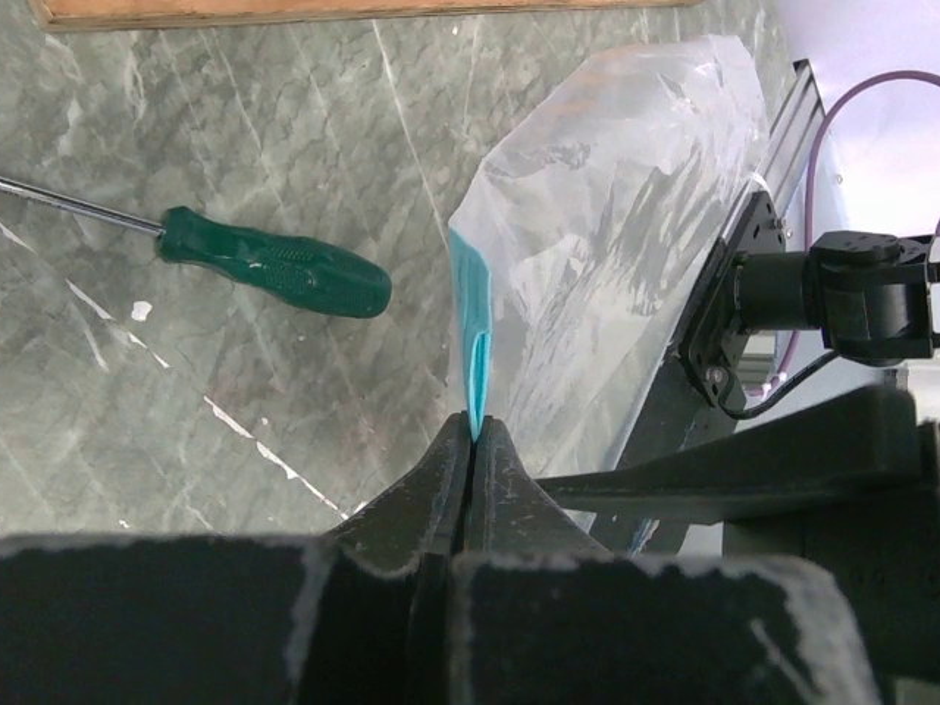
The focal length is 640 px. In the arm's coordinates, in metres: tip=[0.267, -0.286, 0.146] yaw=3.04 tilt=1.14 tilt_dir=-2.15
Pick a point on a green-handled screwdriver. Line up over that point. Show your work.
Green-handled screwdriver: pixel (298, 268)
Going straight down, the gripper lands at: (247, 411)
Error right in the image: about 0.008 m
Error up in the image: about 0.054 m
Image right, in the arm's axes = (cos(yaw), sin(yaw)) = (cos(3.04), sin(3.04)) = (-0.995, 0.101)
Image up, in the arm's axes = (-sin(yaw), cos(yaw)) = (-0.101, -0.995)
Move = error right * image right + error up * image up = 0.008 * (-0.995, 0.101) + 0.054 * (-0.101, -0.995) = (-0.013, -0.053) m
Goal = tip + move = (0.267, -0.286) + (-0.013, -0.053) = (0.254, -0.339) m
Distance to move = sqrt((-0.013)^2 + (-0.053)^2) = 0.055 m
Already lined up (within 0.02 m)? 0.055 >= 0.02, so no
